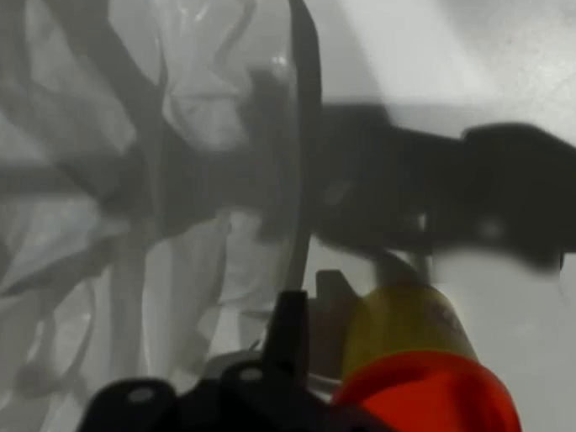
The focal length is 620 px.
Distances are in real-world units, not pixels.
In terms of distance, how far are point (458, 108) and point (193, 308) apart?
0.305 ft

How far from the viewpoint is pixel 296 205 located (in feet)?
0.57

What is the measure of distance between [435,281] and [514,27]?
0.08 m

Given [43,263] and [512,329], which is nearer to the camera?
[43,263]

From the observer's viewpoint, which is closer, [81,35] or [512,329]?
[81,35]

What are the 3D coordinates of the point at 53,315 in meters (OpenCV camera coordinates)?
(-0.060, 0.026, 0.166)

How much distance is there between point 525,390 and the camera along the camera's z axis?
0.686ft

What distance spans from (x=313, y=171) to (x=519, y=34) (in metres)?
0.07

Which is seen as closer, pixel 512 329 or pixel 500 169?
pixel 500 169

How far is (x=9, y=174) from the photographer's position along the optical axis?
12.3cm

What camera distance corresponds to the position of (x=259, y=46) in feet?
0.47

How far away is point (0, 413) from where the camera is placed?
169 mm

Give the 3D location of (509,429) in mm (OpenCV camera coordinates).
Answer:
(52, 50, 139)

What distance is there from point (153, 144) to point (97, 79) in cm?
1.9

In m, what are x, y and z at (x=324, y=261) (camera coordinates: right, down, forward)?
(0.012, 0.015, 0.196)

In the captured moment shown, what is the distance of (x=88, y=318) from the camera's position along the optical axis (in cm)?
16.5

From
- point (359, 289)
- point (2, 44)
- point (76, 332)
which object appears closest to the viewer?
point (2, 44)

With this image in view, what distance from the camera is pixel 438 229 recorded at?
0.616ft

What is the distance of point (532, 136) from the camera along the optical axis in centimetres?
17.3

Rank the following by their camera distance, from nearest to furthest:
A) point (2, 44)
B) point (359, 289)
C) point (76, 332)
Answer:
point (2, 44), point (76, 332), point (359, 289)

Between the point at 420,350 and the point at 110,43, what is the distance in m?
0.10

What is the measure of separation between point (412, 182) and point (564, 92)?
50 millimetres

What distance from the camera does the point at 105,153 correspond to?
0.419 feet
